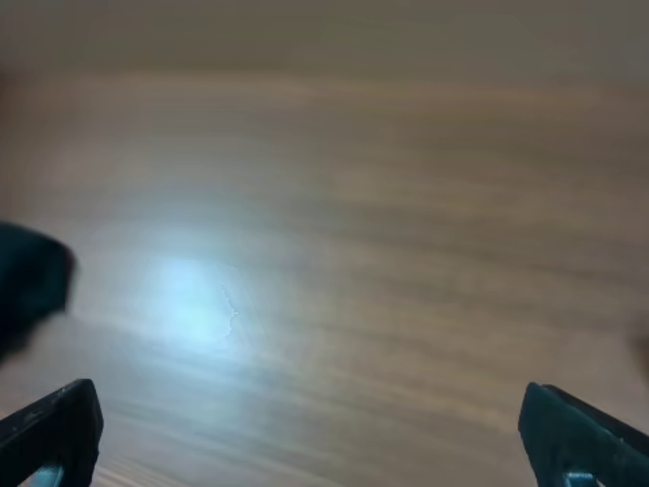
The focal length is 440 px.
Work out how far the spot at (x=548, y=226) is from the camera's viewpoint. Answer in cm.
44.2 centimetres from the camera.

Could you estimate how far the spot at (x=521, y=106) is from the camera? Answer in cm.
50.5 centimetres or so.

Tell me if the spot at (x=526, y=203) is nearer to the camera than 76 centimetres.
yes

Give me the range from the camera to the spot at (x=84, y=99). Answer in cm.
The depth is 68.6 centimetres.

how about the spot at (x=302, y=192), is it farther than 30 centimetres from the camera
yes

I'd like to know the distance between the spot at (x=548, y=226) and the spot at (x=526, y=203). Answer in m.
~0.032 metres

